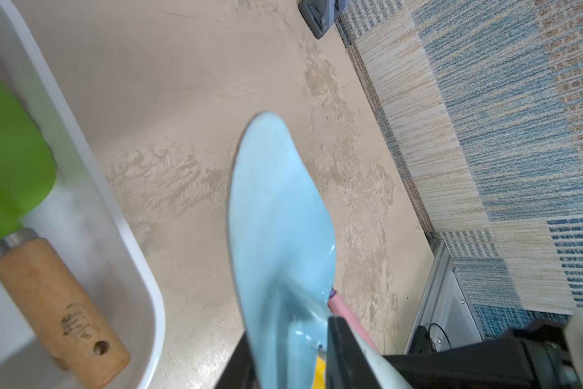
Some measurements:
[request] How long is the wooden handle in reality? Tell me briefly.
[reply] Maybe 8.9 centimetres.
